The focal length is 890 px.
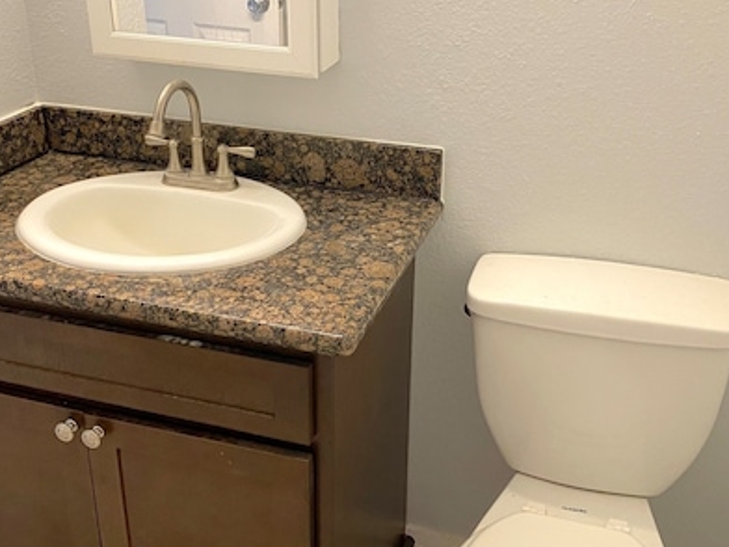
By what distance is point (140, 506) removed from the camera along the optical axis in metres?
1.42

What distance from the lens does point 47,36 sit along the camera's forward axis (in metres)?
1.65

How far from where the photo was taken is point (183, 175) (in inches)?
61.8

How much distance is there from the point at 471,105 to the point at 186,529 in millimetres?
824

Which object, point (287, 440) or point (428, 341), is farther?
point (428, 341)

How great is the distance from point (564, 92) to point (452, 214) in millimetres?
291

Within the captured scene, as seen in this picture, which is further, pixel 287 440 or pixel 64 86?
pixel 64 86

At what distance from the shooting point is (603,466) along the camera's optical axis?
1.50 m

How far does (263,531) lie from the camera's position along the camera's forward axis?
1.36 meters

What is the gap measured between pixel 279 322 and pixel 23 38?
0.88 meters

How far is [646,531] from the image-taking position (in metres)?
1.45

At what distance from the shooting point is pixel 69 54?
1.65 meters

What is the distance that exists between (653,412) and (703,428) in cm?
9

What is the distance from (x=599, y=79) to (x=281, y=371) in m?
0.67

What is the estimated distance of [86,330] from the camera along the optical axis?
4.26 feet

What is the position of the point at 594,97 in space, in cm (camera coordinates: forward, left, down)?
(140, -36, -28)

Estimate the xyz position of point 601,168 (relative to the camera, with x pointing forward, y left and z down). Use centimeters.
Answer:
(145, -39, -17)

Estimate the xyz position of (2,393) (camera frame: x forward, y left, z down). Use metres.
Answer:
(1.41, 0.58, 0.19)

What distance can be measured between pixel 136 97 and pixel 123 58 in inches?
3.9

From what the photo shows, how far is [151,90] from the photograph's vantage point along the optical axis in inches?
64.2
